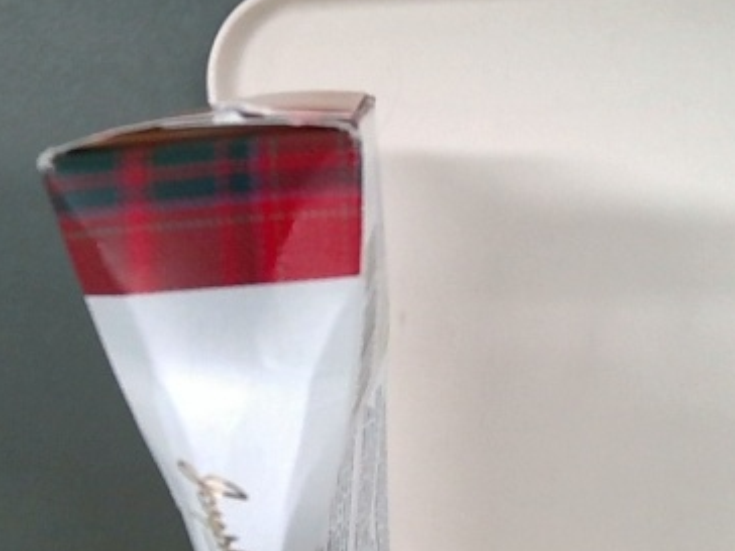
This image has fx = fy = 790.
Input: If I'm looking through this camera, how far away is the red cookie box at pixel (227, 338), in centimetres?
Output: ~10.5 cm
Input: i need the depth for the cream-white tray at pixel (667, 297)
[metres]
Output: ~0.323 m
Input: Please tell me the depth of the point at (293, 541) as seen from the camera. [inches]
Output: ~4.3 in
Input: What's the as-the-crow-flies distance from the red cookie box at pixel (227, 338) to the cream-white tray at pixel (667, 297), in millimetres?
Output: ~260 mm
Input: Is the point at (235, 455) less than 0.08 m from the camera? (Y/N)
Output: N
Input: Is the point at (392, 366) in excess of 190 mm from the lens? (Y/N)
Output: Y
